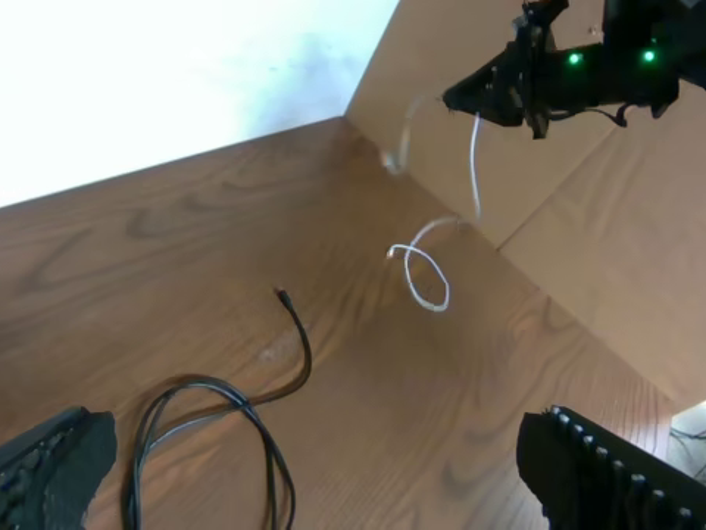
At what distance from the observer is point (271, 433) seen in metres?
0.473

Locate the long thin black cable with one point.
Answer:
[199,386]

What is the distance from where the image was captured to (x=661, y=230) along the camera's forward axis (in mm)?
758

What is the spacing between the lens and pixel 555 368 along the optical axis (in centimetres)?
76.0

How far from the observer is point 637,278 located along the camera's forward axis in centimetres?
80.3

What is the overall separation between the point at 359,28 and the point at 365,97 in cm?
15.8

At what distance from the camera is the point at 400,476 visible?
0.511 metres

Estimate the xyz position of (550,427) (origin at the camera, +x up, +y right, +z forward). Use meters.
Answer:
(-0.031, 0.038, 0.095)

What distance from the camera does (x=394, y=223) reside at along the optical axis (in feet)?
2.697

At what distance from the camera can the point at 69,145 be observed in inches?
20.01

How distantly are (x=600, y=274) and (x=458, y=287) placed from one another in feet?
0.838

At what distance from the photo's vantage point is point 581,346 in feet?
2.743

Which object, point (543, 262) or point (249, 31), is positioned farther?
point (543, 262)

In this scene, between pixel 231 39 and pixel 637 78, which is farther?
pixel 231 39

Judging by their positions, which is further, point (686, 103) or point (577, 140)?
point (577, 140)

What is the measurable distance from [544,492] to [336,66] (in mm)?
841

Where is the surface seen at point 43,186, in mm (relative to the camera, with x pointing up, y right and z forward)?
(90, -353, 518)

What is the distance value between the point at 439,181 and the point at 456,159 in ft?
0.186
